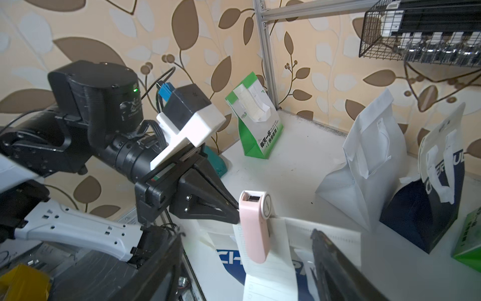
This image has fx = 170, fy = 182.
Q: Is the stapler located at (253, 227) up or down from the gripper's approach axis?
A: To aim directly at the stapler located at (253, 227), the end effector must shift, in its own frame, down.
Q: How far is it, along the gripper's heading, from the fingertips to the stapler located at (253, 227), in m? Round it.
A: Moving straight along its axis, the tool tip reaches the level of the stapler located at (253, 227) after 0.06 m.
